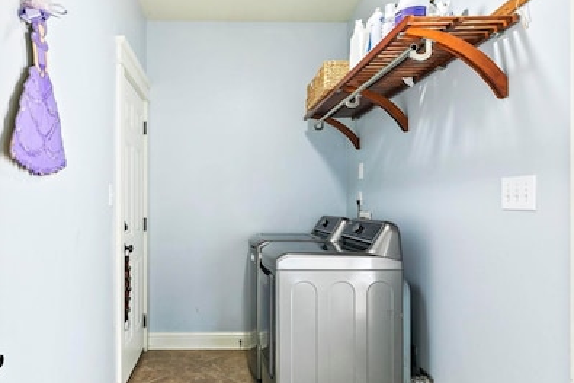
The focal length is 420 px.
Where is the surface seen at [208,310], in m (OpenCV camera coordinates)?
(-0.62, 0.93, 3.16)

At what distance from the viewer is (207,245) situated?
3.18 m

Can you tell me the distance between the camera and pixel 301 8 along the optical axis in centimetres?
308

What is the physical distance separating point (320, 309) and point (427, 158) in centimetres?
89

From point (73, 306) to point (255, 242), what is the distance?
1519mm

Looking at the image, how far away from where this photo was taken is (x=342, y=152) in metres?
3.36

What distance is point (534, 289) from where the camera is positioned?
4.82 feet

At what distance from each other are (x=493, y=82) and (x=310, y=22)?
6.79ft

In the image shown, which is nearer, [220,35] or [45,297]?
[45,297]

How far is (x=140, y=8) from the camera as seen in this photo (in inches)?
113

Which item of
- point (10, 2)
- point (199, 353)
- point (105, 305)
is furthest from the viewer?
point (199, 353)

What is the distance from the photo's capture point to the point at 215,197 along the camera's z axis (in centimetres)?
320

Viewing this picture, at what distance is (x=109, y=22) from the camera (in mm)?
2048

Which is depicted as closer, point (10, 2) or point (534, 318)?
point (10, 2)

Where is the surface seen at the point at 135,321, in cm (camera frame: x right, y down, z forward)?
(-104, 89, 271)

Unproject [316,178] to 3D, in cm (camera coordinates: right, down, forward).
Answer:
(21, -10, 334)

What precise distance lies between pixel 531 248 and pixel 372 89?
1.24m

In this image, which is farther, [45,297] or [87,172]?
[87,172]

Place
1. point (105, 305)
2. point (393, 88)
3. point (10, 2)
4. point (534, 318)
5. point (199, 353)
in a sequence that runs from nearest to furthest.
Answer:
1. point (10, 2)
2. point (534, 318)
3. point (105, 305)
4. point (393, 88)
5. point (199, 353)

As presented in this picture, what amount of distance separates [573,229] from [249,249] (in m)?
2.21

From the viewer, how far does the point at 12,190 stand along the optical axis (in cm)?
103

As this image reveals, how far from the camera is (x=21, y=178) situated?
108 centimetres

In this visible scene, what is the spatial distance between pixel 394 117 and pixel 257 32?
147cm
